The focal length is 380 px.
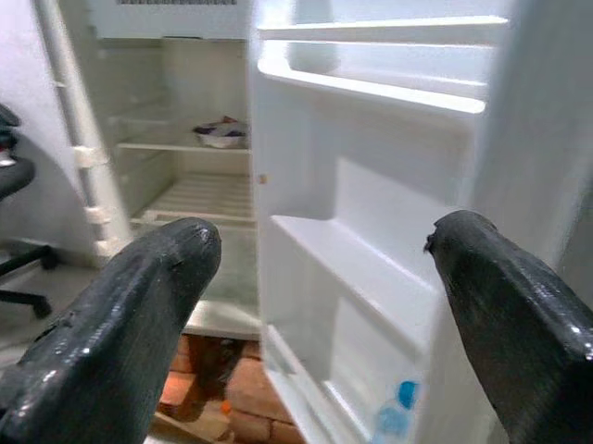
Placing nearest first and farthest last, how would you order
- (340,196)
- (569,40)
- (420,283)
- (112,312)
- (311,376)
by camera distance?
1. (112,312)
2. (569,40)
3. (420,283)
4. (340,196)
5. (311,376)

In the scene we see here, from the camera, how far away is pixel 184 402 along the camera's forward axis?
0.925m

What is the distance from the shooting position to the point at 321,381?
0.654 meters

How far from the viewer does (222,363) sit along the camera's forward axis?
3.400ft

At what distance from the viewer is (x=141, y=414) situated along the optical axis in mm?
70

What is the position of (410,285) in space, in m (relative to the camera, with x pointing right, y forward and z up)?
(0.116, 0.382, -0.070)

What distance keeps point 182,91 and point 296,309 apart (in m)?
0.643

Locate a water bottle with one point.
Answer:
(393,423)

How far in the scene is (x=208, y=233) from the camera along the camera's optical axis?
103mm

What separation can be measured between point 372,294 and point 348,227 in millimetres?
126

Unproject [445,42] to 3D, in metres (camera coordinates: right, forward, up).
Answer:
(0.096, 0.242, 0.113)

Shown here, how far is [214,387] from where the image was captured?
0.992 metres

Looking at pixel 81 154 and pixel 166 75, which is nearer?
pixel 81 154

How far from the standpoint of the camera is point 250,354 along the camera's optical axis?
87.3 centimetres

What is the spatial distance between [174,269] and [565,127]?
239 mm

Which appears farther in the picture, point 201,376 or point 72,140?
point 201,376

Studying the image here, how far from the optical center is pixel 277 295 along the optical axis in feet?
2.111

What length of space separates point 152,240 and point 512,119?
0.214 m
